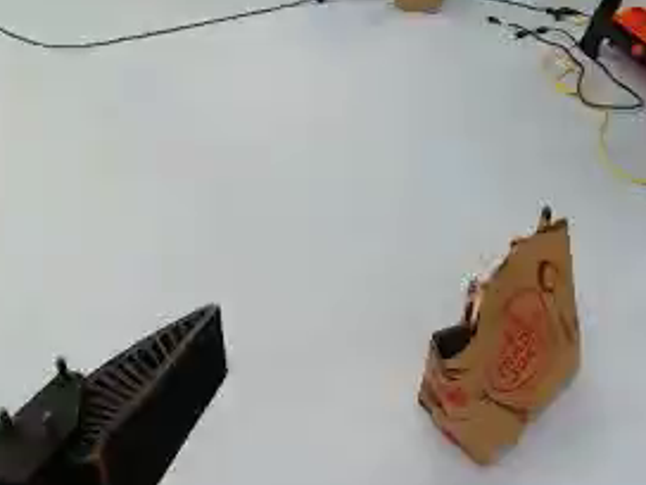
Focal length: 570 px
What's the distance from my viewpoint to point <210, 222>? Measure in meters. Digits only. 1.55
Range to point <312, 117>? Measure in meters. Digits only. 1.86
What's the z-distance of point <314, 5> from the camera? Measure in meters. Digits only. 2.51
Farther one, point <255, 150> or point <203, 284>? point <255, 150>
